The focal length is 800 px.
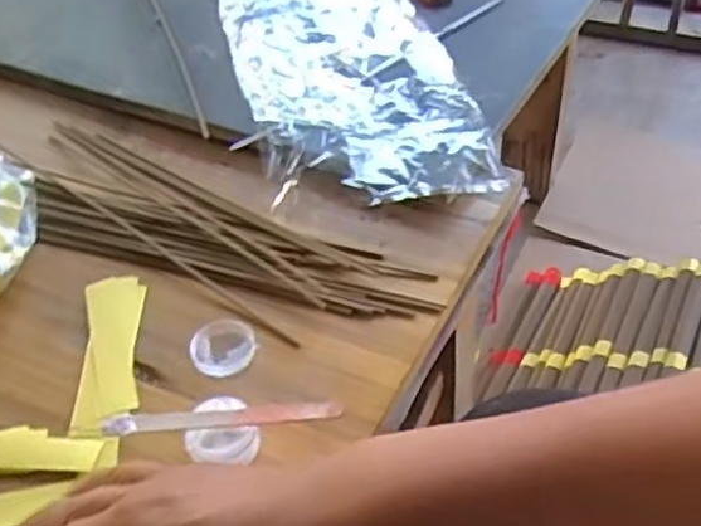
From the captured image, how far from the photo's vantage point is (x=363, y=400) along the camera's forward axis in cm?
45.7

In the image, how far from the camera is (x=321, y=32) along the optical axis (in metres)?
0.708

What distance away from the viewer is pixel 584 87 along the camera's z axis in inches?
55.29

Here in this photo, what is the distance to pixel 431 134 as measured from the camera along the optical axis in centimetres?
60.1

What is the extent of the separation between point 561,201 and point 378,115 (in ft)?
1.987

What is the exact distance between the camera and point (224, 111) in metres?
0.637

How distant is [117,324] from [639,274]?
637 millimetres

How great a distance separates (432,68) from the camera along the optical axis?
64.9 centimetres

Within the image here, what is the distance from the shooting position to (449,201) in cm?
57.1

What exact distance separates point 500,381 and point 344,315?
49.7 cm

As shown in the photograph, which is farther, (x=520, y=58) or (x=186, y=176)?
(x=520, y=58)

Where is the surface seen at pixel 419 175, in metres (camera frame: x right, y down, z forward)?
(0.050, -0.062, 0.572)

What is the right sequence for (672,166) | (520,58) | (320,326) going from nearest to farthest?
(320,326), (520,58), (672,166)

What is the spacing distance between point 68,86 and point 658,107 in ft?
3.353

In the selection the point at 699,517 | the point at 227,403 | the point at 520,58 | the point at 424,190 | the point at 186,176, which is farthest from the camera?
the point at 520,58

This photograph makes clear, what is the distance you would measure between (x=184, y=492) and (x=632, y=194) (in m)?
0.993

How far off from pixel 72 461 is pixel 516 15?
21.28 inches

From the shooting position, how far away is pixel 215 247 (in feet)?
1.803

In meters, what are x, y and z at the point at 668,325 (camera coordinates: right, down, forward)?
(0.354, 0.069, 0.868)

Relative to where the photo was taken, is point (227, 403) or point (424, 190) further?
point (424, 190)

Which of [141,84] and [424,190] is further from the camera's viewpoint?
[141,84]

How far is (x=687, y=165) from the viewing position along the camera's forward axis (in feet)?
4.016

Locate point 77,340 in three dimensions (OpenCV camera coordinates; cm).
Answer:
(-16.6, 4.7, 50.7)
